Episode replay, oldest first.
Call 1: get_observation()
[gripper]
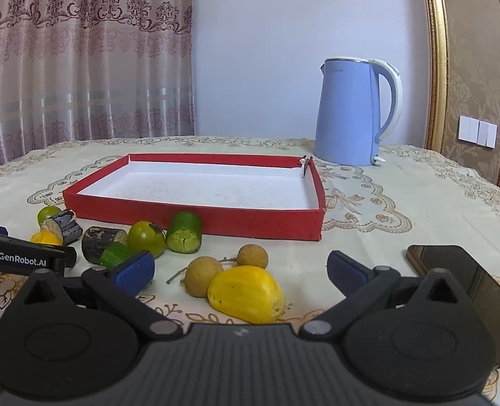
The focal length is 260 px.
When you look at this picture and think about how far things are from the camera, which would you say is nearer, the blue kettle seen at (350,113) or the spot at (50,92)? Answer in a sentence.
The nearer to the camera, of the blue kettle seen at (350,113) and the spot at (50,92), is the blue kettle seen at (350,113).
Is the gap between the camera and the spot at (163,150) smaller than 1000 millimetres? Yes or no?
Yes.
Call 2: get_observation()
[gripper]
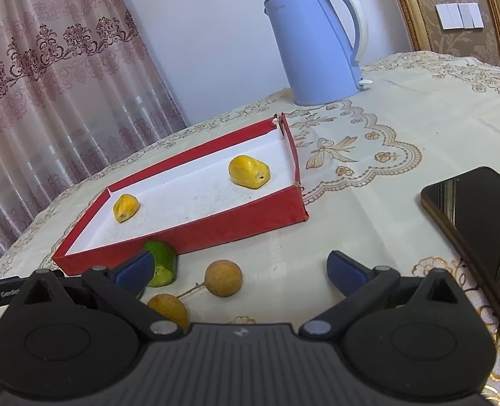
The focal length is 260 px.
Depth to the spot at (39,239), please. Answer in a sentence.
The distance between the lens and the spot at (39,239) is 466 millimetres.
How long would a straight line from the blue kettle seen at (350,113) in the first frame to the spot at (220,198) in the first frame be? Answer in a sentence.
Measured point to point, the blue kettle seen at (350,113) in the first frame and the spot at (220,198) in the first frame are 337 millimetres apart.
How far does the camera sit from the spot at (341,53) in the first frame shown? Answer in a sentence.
From where the picture was taken, the spot at (341,53) in the first frame shown is about 984 millimetres away.
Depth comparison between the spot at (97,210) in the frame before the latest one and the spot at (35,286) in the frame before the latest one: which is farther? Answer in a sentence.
Between the spot at (35,286) in the frame before the latest one and the spot at (97,210) in the frame before the latest one, the one that lies farther from the camera is the spot at (97,210) in the frame before the latest one.
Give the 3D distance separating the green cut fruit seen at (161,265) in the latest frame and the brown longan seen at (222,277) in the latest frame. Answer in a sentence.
A string stretched from the green cut fruit seen at (161,265) in the latest frame to the brown longan seen at (222,277) in the latest frame would measure 62 millimetres.
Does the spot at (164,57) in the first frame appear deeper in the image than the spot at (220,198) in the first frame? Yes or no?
Yes.
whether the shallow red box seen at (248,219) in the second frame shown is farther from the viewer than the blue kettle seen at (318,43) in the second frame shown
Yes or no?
No.
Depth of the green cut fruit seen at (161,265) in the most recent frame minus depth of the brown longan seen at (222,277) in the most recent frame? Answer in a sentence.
From the camera, the green cut fruit seen at (161,265) in the most recent frame is more distant than the brown longan seen at (222,277) in the most recent frame by 31 millimetres.
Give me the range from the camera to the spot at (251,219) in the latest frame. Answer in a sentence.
The spot at (251,219) in the latest frame lies at roughly 208 millimetres from the camera.
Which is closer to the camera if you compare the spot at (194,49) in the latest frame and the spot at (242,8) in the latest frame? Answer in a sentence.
Depth-wise, of the spot at (194,49) in the latest frame and the spot at (242,8) in the latest frame, the nearer is the spot at (242,8) in the latest frame.
